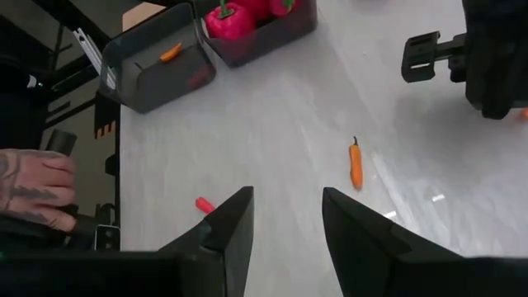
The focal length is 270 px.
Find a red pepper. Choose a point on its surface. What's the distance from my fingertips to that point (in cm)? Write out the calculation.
Where the fingertips would meet: at (290, 195), depth ≈ 10.9 cm
Red pepper: at (229, 21), depth ≈ 41.9 cm
Ahead = object depth - fingertip depth = 41.9 - 10.9 = 31.0 cm
Right of the fingertips ≈ -6.6 cm
Down from the fingertips ≈ -22.1 cm
Distance = sqrt(ahead^2 + right^2 + down^2) = sqrt(31.0^2 + (-6.6)^2 + (-22.1)^2) = 38.6 cm
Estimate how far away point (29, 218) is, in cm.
34.0
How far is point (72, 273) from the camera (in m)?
0.035
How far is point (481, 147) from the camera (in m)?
0.303
